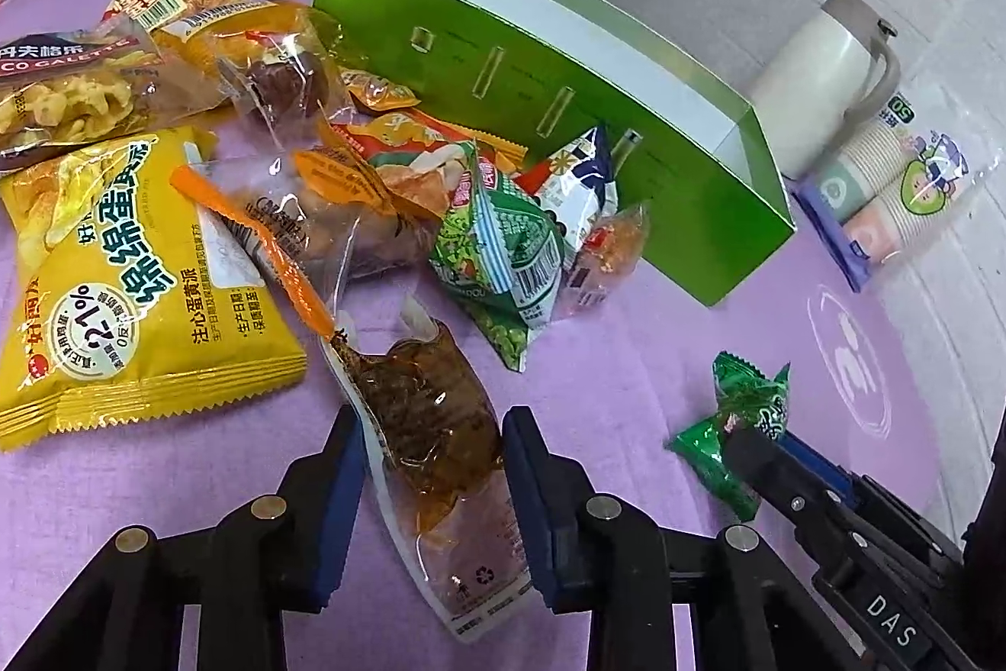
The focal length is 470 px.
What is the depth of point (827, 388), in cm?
23.7
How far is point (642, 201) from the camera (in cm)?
20.8
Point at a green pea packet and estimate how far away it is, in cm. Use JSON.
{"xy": [499, 256], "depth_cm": 13.6}
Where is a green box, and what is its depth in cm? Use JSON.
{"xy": [508, 49], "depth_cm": 19.0}
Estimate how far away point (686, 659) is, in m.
0.112
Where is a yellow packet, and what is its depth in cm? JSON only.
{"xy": [143, 314], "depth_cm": 9.9}
